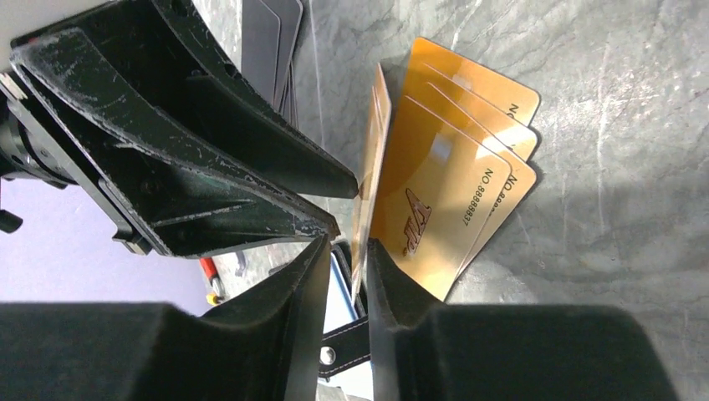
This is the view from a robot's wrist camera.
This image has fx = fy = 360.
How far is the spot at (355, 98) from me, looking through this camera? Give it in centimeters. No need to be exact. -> 17 centimeters
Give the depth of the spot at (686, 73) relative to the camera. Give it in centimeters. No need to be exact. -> 8 centimeters
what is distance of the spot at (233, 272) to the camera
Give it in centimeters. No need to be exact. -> 50 centimeters
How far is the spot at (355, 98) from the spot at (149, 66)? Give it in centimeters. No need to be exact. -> 9 centimeters
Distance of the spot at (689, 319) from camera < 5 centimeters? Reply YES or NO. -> NO
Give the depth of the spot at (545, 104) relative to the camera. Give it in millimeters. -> 102 millimeters
